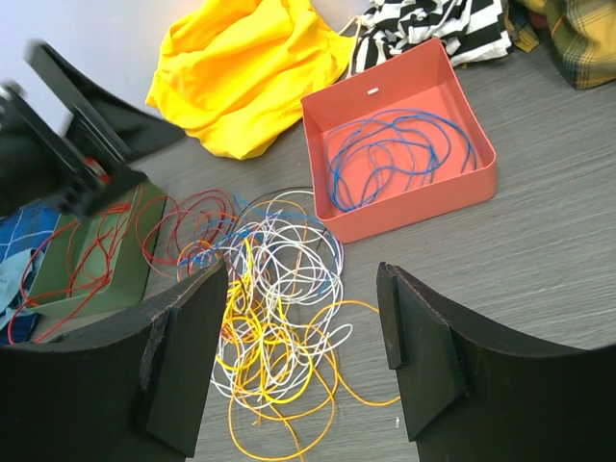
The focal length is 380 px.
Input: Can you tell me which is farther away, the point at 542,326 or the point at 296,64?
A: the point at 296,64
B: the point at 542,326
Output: A
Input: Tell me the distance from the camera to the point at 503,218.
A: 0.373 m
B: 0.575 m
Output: A
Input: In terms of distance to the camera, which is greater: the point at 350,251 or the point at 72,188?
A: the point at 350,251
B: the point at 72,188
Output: A
